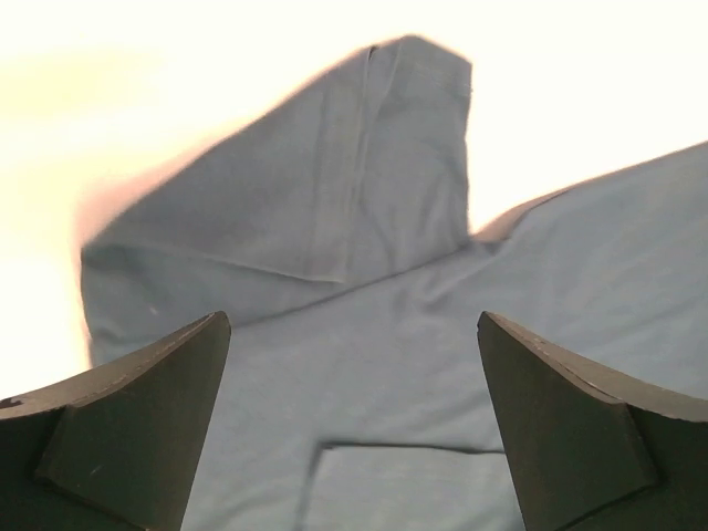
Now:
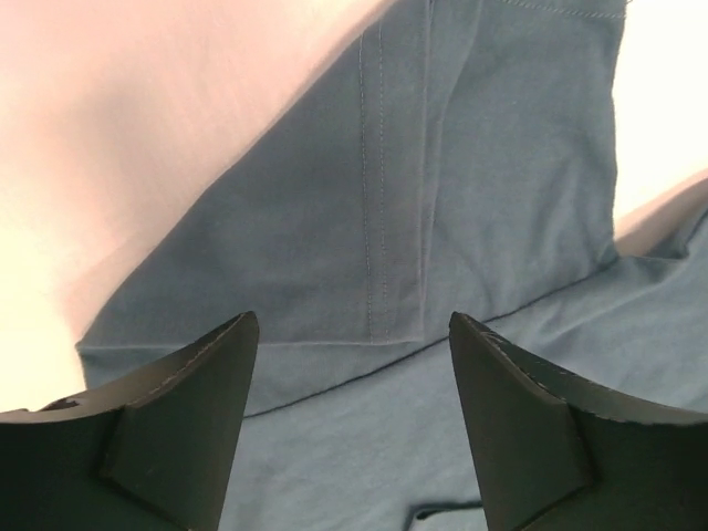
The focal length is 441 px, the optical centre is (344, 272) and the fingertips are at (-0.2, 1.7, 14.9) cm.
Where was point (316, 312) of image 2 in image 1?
[272, 248]
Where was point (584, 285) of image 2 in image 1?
[451, 258]
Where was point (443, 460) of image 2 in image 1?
[349, 398]
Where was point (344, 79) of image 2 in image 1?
[314, 93]
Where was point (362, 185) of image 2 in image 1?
[315, 164]
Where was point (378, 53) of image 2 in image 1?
[337, 82]
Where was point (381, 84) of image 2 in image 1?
[335, 99]
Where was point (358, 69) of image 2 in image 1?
[324, 88]
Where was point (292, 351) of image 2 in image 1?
[249, 275]
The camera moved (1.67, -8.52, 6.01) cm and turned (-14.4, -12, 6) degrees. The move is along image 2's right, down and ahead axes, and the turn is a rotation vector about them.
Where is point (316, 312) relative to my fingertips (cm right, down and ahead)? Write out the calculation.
Same point in image 1: (272, 248)
Lens distortion: small
With the camera's turn undone = (272, 248) rotated by (14.4, 12, -6) degrees = (356, 137)
Parallax in y = 137 - 312 = -175 px
Pixels from centre = 137 - 272 = -135 px
Depth = (focal length * move down - pixels from centre * move ahead) / parallax = (441 * (-8.52) - (-135) * 6.01) / (-175) = (-3757.32 - (-811.35)) / (-175) = -2945.97 / (-175) = 16.8 cm
Right of the camera = (x - centre x) * depth / focal length = (316 - 344) * 16.8 / 441 = -1.1 cm
Down from the camera = (y - centre y) * depth / focal length = (312 - 272) * 16.8 / 441 = 1.5 cm
From the fingertips = (right, down, depth) - fingertips = (-1.1, 1.5, 16.8) - (-0.2, 1.7, 14.9) = (-0.9, -0.2, 1.9) cm
Between the fingers? maybe
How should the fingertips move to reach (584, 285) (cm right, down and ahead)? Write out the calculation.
Same point in image 1: (451, 258)
Lens distortion: small
With the camera's turn undone = (451, 258) rotated by (14.4, 12, -6) degrees = (555, 120)
Parallax in y = 120 - 285 = -165 px
Pixels from centre = 120 - 272 = -152 px
Depth = (focal length * move down - pixels from centre * move ahead) / parallax = (441 * (-8.52) - (-152) * 6.01) / (-165) = (-3757.32 - (-913.52)) / (-165) = -2843.8 / (-165) = 17.2 cm
Right of the camera: about 9.5 cm
Down from the camera: about 0.5 cm
From the fingertips = (right, down, depth) - fingertips = (9.5, 0.5, 17.2) - (-0.2, 1.7, 14.9) = (9.7, -1.2, 2.3) cm
Between the fingers? no
